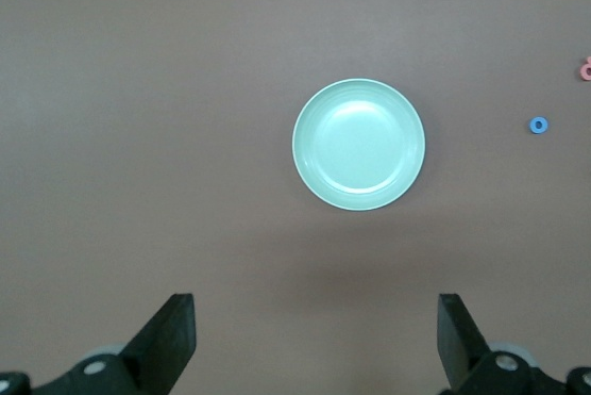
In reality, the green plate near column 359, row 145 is 19.6 cm wide.
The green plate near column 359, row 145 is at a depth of 63.3 cm.
